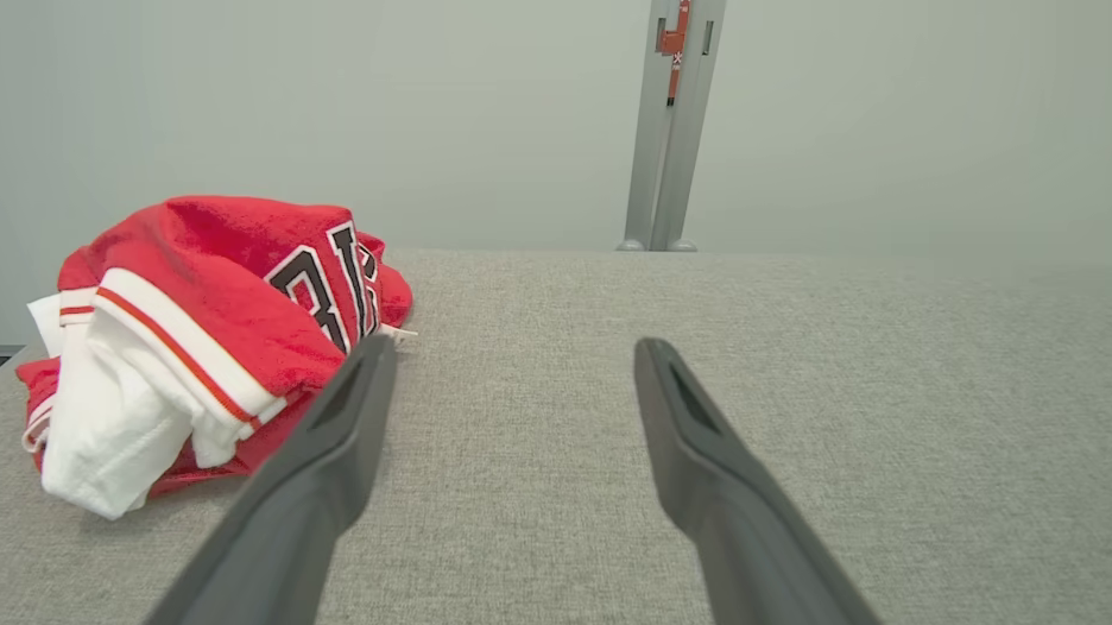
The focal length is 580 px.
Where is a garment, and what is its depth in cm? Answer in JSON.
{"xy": [200, 345], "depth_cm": 20.6}
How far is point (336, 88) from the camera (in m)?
0.66
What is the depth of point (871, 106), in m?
0.66
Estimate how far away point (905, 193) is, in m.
0.72
